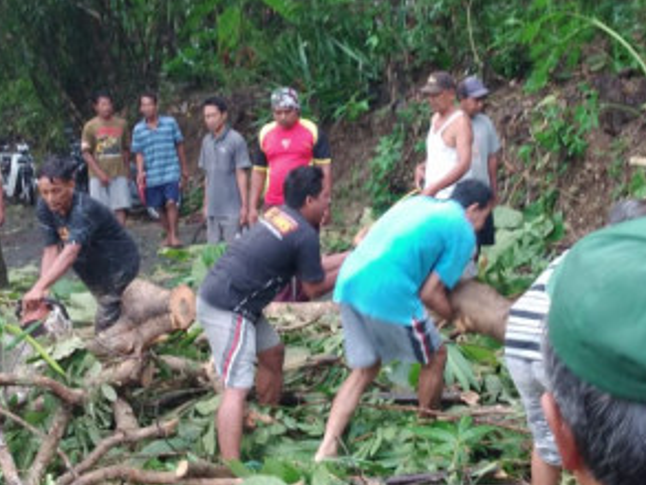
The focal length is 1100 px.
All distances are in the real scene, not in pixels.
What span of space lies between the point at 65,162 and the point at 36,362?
50.8 inches

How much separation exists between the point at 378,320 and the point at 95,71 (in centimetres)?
1272

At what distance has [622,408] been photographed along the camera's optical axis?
1282 millimetres

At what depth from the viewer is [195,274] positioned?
26.6 feet

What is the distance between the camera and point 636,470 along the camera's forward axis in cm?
128

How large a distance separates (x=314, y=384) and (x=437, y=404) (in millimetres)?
1018

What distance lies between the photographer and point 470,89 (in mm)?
7735

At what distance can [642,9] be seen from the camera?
9958mm

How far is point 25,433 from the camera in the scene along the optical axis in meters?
5.33

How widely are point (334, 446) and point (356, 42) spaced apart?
353 inches

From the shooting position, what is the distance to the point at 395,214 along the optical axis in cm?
525

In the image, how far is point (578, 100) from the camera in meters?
9.90

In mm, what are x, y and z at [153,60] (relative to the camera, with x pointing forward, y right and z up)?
(16953, -2631, 2824)

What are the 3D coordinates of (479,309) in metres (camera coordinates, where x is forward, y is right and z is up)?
(6.21, 0.88, -0.38)

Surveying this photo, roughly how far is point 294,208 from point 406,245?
0.68 m

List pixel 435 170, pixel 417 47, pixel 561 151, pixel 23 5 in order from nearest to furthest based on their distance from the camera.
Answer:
pixel 435 170 → pixel 561 151 → pixel 417 47 → pixel 23 5

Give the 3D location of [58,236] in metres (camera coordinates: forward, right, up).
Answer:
(6.61, -1.57, 0.04)

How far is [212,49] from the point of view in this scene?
53.5ft

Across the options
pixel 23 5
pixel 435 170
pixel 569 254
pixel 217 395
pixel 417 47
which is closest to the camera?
pixel 569 254

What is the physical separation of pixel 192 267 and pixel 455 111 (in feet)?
8.01

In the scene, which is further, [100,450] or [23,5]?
[23,5]

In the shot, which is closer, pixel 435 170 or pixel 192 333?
pixel 192 333

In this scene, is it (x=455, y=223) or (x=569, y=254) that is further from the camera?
(x=455, y=223)
